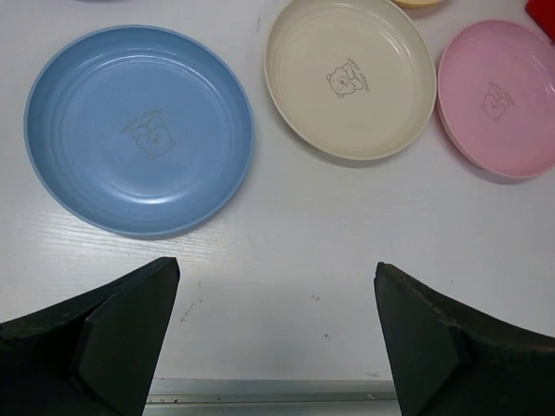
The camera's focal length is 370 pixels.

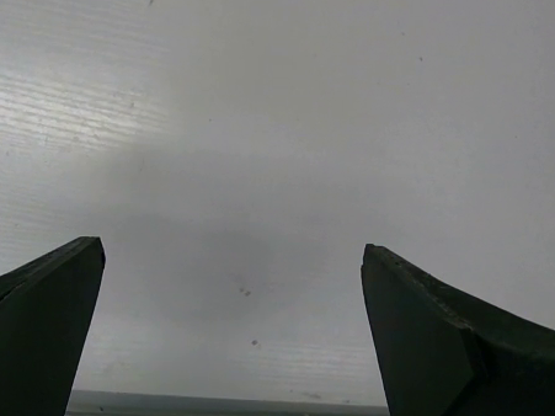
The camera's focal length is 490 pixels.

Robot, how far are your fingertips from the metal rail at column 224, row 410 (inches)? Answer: around 10.2 in
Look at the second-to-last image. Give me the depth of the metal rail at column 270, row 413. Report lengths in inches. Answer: around 14.3 in
